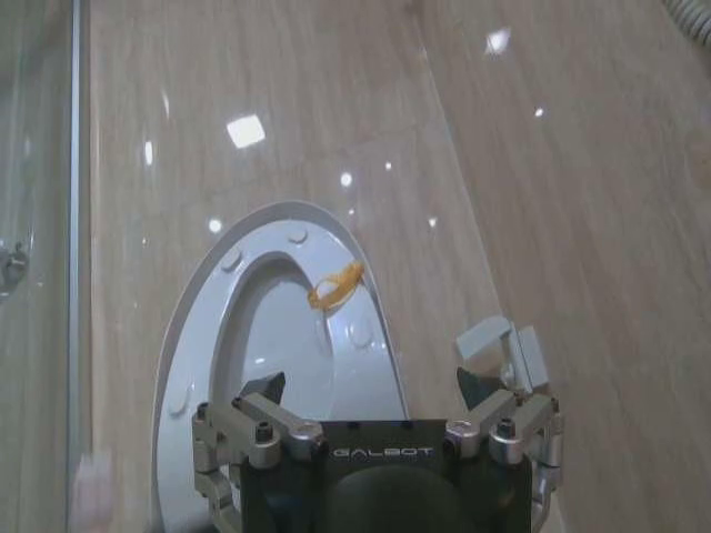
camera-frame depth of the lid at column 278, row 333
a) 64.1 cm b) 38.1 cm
a
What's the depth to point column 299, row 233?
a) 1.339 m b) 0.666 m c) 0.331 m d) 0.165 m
b
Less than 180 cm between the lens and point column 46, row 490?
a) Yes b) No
a
